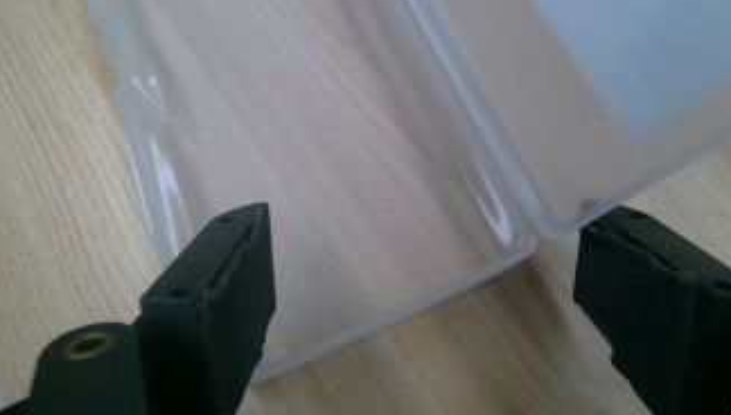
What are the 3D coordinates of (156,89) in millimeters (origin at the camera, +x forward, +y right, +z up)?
(137, -58, 33)

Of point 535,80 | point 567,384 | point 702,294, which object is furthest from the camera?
point 535,80

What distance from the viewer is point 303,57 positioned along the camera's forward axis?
0.137m

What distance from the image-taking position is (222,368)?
0.066 metres

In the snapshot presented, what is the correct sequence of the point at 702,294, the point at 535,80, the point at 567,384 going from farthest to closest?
the point at 535,80
the point at 567,384
the point at 702,294

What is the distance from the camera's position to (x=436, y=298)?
113 millimetres

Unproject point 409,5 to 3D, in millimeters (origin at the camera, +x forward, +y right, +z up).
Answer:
(140, 13, 58)

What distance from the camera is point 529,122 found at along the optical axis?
12.5cm

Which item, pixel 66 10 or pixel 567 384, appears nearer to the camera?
pixel 567 384

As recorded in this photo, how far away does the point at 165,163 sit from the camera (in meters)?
0.130

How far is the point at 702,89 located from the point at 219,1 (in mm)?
127

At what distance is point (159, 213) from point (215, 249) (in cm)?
6.0

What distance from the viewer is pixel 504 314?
0.364ft

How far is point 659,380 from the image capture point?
0.224 feet

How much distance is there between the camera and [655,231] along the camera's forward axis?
75mm

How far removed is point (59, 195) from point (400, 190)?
0.088 metres

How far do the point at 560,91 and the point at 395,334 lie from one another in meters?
0.076

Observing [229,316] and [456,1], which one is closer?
[229,316]

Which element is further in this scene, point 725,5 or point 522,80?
point 522,80

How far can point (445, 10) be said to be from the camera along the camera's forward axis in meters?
0.138

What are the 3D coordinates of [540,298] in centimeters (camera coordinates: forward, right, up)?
(11.1, 4.0, -2.1)

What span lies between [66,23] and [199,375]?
13.1 cm

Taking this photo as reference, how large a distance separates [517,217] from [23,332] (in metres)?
0.121
